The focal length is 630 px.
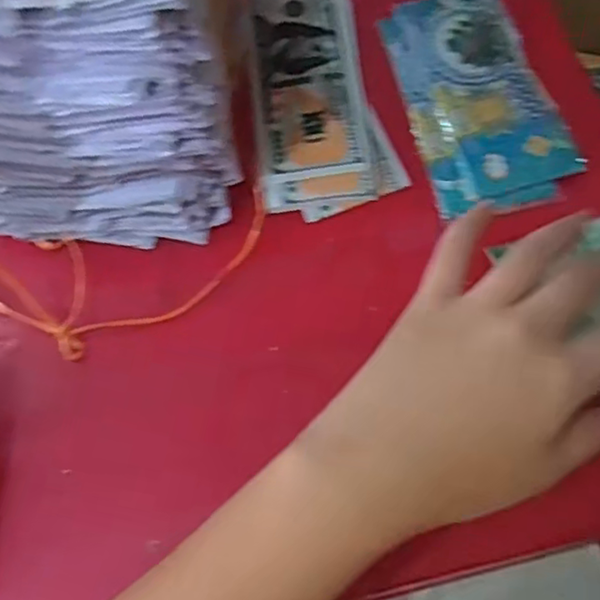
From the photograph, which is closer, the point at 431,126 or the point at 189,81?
the point at 189,81

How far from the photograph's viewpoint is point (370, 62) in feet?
1.298

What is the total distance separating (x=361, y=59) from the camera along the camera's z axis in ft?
1.300

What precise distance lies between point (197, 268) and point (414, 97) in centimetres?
16.6

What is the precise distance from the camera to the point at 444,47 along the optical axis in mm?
390

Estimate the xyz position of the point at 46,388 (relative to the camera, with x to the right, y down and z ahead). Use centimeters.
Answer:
(-13.1, 4.6, 32.9)

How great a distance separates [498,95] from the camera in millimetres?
372

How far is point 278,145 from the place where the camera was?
1.223 feet

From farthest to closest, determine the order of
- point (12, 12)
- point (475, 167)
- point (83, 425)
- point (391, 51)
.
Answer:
point (391, 51) > point (475, 167) > point (83, 425) > point (12, 12)

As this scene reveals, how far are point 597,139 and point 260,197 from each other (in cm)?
19.7

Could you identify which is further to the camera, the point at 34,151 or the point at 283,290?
the point at 283,290

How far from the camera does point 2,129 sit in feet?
0.983

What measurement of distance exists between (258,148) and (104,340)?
0.141 metres

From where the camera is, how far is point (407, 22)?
0.401 m

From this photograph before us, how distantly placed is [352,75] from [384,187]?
2.99 inches

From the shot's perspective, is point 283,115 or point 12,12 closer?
point 12,12

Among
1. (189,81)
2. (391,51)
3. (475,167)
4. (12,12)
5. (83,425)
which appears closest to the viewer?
(12,12)

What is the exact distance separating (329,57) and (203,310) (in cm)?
17.4

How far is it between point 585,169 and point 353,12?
17.6 cm

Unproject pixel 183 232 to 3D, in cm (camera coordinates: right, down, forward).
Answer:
(-6.4, -3.8, 35.4)

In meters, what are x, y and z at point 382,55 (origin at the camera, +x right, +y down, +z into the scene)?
(0.051, -0.151, 0.397)

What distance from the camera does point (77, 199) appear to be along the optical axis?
1.135ft

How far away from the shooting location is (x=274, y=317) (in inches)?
13.52
